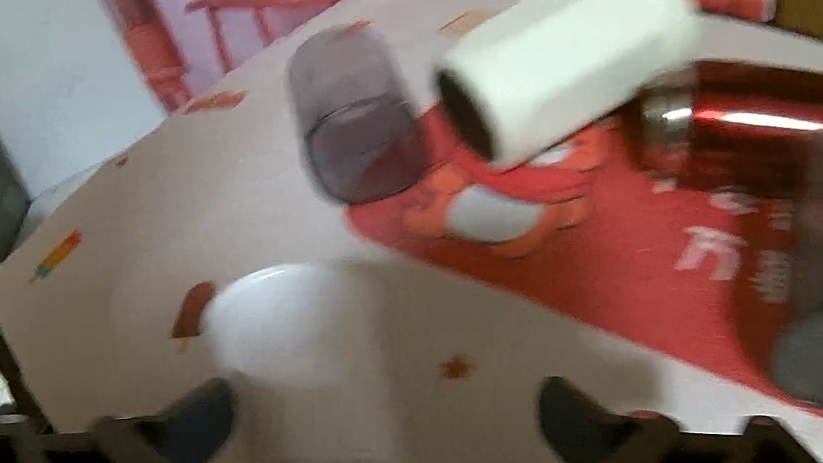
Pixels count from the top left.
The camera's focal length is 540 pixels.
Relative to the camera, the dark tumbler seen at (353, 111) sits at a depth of 10 inches.
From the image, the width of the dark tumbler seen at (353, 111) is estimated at 2 inches.
